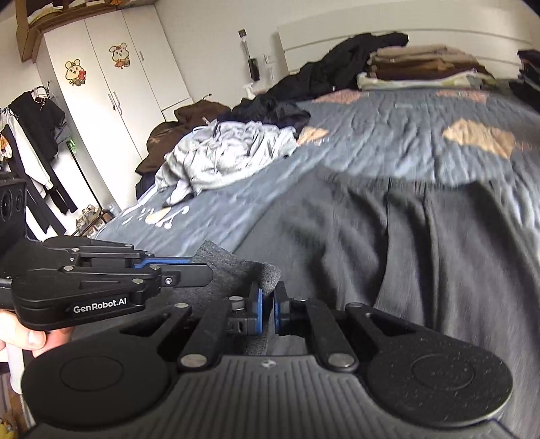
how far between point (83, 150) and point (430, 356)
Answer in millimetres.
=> Roughly 2096 mm.
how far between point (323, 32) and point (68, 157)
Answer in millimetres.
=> Roughly 2131 mm.
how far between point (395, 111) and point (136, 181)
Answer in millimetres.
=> Roughly 1867 mm.
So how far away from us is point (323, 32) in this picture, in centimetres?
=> It's about 118.1 cm away.
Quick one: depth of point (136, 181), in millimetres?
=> 1819 mm, roughly.
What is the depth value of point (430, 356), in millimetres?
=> I'd estimate 50 mm.
